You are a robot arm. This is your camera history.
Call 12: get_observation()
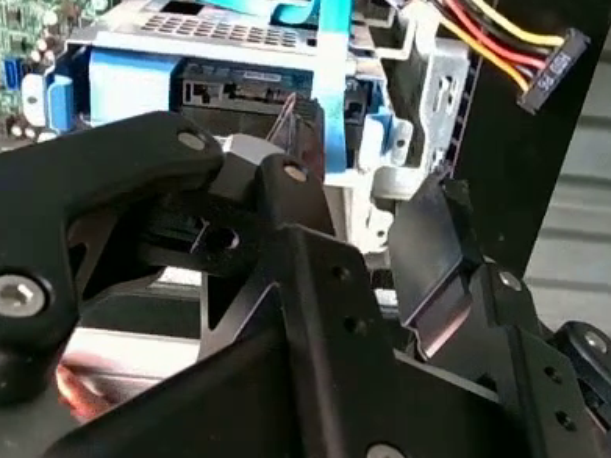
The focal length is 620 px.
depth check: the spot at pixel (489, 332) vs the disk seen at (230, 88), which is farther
the disk seen at (230, 88)
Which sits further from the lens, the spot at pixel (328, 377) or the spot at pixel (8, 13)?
the spot at pixel (8, 13)
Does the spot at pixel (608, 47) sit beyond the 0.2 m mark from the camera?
yes
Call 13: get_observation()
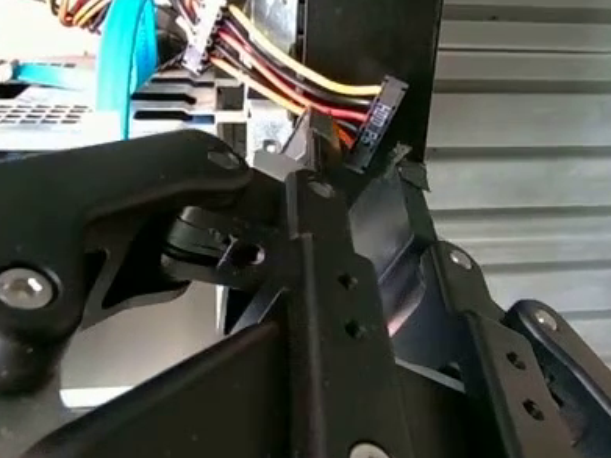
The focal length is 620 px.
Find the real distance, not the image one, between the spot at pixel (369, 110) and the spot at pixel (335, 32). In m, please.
0.023 m
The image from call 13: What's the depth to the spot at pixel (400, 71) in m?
0.164 m
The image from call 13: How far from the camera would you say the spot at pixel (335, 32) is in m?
0.157 m
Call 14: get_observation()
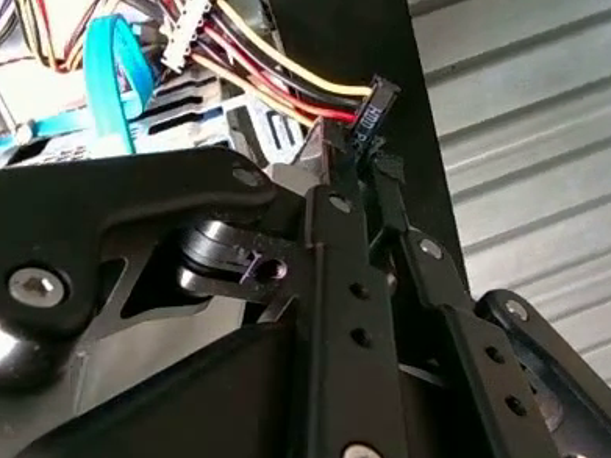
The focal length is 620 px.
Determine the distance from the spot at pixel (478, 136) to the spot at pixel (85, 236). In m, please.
0.337 m
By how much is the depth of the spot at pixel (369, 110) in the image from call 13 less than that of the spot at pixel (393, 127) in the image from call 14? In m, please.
0.024 m
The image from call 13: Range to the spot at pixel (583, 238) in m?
0.413 m
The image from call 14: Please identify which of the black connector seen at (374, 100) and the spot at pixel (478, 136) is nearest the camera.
the black connector seen at (374, 100)
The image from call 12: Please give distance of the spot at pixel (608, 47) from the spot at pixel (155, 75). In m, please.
0.273 m
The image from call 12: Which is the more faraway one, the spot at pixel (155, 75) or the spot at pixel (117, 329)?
the spot at pixel (117, 329)
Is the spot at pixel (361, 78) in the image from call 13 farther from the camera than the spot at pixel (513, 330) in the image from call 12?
yes
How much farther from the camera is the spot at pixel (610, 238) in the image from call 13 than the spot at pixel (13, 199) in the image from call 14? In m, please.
0.336 m
